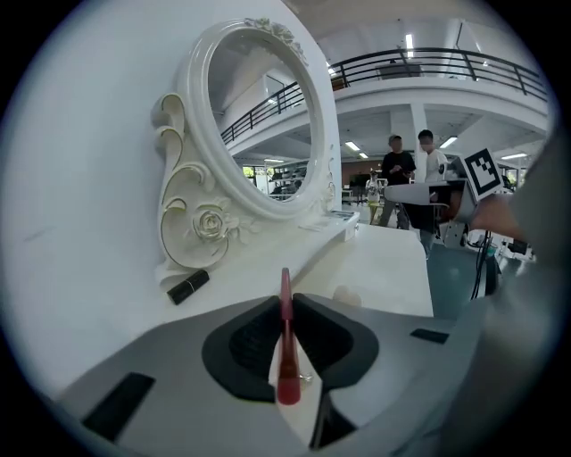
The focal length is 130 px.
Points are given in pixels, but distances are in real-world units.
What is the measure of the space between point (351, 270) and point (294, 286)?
16.7 centimetres

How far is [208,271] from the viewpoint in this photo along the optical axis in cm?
23.1

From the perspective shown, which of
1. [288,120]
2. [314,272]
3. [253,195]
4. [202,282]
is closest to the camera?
[202,282]

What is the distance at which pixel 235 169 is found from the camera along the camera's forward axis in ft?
0.776

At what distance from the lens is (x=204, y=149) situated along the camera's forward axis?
0.188 meters

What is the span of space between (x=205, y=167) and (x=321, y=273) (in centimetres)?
36.5

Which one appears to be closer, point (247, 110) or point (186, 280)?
point (186, 280)

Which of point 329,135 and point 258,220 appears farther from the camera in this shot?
point 329,135

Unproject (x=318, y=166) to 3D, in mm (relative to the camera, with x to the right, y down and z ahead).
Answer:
(137, -235, 495)

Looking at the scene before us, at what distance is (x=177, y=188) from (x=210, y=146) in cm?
8.8

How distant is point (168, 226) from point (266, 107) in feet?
16.697

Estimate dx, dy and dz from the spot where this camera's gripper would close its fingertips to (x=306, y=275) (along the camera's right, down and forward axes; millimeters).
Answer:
(54, 82, 244)

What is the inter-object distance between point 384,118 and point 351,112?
3.126 feet

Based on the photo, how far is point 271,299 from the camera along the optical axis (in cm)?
9.6

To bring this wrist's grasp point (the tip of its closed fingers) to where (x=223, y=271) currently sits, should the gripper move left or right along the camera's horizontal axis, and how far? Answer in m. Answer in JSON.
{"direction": "left", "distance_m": 0.127}

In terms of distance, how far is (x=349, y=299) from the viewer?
0.228 meters

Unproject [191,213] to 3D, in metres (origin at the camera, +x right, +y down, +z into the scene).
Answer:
(-0.154, -0.021, 0.199)

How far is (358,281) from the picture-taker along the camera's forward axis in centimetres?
30.2

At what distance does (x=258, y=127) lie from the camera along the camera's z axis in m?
3.777

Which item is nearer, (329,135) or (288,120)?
(329,135)

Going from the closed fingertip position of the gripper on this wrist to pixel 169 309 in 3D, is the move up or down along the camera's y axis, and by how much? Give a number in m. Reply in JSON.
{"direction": "down", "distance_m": 0.071}

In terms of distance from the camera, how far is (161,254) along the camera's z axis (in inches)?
6.96

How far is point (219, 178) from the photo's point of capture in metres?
0.220

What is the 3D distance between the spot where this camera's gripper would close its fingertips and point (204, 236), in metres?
0.176

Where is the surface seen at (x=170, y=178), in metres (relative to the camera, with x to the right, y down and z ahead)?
(-0.173, -0.073, 0.164)

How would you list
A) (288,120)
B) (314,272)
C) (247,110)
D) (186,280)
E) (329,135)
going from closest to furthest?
1. (186,280)
2. (314,272)
3. (329,135)
4. (288,120)
5. (247,110)

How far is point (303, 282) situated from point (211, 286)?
0.219 meters
